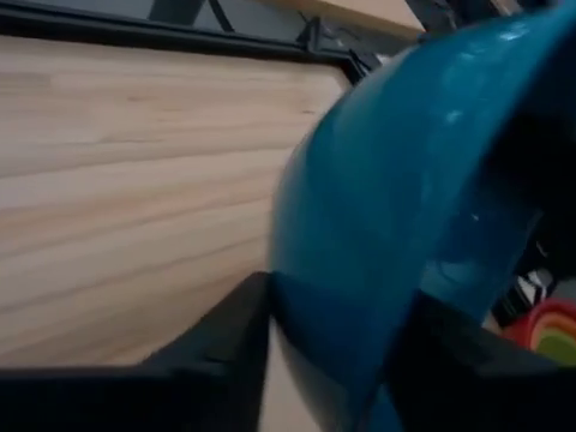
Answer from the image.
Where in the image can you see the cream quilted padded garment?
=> I can't find the cream quilted padded garment in this picture.
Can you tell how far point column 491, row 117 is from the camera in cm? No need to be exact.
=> 7cm, roughly.
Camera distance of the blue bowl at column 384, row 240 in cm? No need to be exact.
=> Approximately 7cm.
